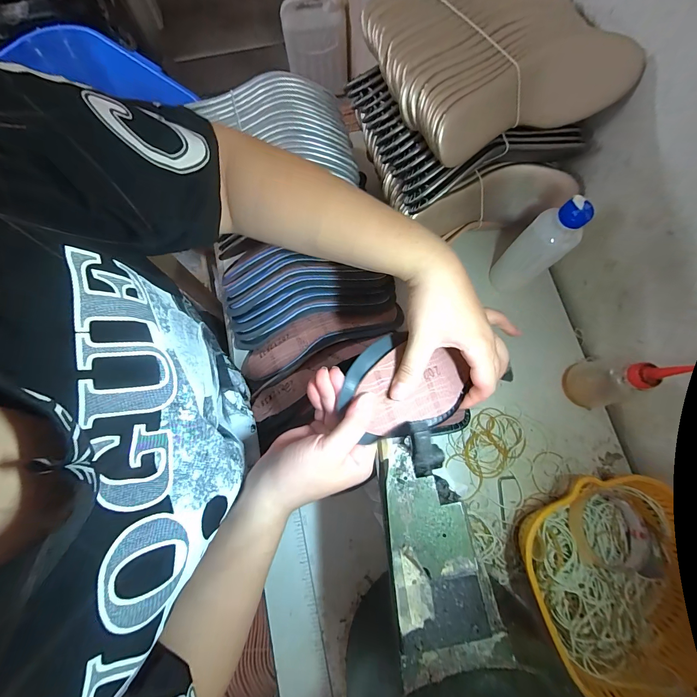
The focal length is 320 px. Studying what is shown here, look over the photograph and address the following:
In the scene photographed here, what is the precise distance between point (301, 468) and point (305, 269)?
30.4 cm

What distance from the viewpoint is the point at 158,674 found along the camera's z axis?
23.1 centimetres

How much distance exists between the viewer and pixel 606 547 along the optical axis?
14.53 inches

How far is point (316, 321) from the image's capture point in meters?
0.47

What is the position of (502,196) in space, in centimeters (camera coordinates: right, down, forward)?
(21.4, -21.0, 44.9)

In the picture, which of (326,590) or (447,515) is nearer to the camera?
(447,515)

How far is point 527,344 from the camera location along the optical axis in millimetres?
482

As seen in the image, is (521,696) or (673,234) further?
(673,234)

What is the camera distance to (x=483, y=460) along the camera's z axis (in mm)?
448

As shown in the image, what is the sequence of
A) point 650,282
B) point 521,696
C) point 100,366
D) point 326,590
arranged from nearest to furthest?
1. point 100,366
2. point 521,696
3. point 650,282
4. point 326,590

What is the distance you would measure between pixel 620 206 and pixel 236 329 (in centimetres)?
51.8

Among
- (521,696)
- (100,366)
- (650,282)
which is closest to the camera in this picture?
(100,366)

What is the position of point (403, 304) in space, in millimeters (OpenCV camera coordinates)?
(87, -69, 506)

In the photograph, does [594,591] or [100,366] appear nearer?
[100,366]

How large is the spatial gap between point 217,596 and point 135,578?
0.11 metres

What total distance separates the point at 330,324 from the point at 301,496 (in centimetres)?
25.5

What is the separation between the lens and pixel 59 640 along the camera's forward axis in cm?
15.6

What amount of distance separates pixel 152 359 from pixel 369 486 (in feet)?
1.09

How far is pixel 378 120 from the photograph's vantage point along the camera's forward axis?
39.0 cm

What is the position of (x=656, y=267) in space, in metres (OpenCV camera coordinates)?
(0.345, -0.090, 0.363)

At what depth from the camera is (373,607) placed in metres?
0.40

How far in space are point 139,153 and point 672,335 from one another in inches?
21.42

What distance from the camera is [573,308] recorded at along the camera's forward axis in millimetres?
492
